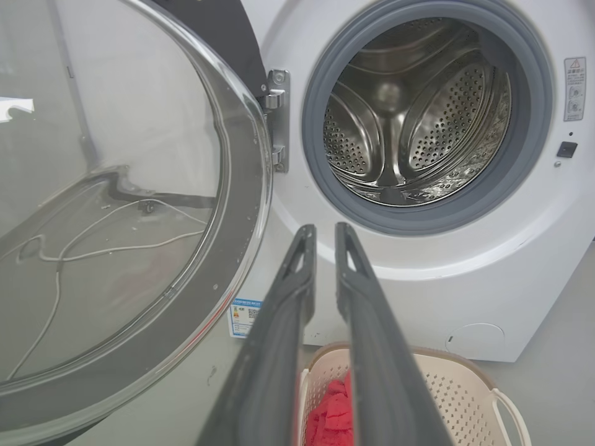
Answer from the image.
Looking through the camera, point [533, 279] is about 19.0 inches away.
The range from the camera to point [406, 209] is 20.0 inches.
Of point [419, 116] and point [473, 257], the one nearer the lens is point [473, 257].
